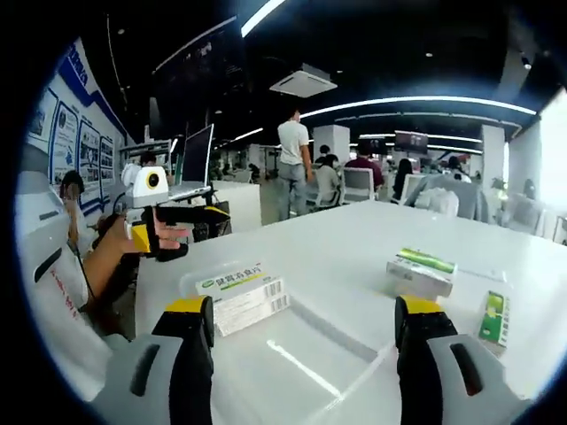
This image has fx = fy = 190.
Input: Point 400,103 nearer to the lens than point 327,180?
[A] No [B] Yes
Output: [A] No
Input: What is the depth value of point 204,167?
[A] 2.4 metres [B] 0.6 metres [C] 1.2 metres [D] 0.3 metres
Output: [B] 0.6 metres
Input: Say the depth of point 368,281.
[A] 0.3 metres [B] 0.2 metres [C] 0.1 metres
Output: [A] 0.3 metres
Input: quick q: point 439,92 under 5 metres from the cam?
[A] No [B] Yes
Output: [B] Yes
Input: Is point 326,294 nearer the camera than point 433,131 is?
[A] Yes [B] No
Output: [A] Yes
